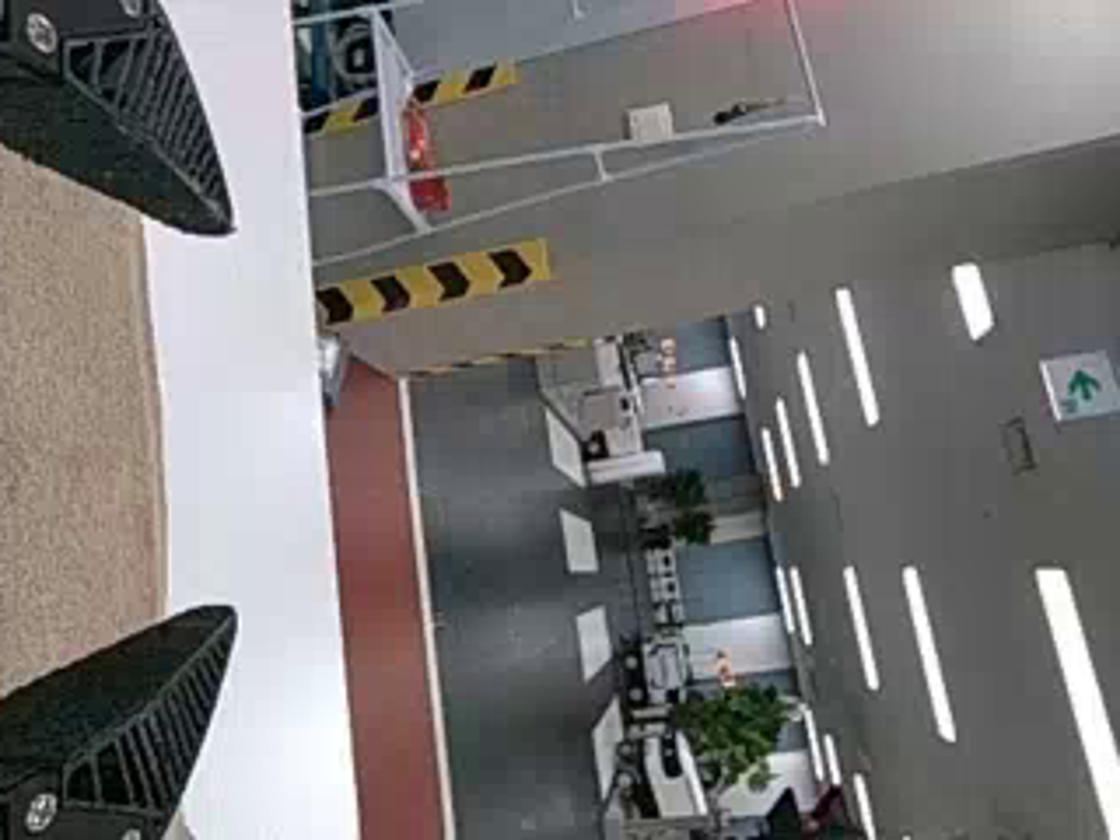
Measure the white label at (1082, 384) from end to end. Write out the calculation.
True size ≈ 22.5 cm
Edge pixels: (1075, 353), (1090, 414)
Size in the image = √((1090 − 1075)² + (414 − 353)²) = 63 px
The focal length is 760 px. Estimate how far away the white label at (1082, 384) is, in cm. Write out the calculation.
Distance from the camera = focal length × true size ÷ size in the image = 760 × 22.5 ÷ 63 = 271.4 cm
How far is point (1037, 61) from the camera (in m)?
2.023
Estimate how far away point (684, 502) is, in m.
11.439
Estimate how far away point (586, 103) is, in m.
2.299
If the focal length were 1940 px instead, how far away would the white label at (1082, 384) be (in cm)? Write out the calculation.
Distance from the camera = focal length × true size ÷ size in the image = 1940 × 22.5 ÷ 63 = 692.9 cm
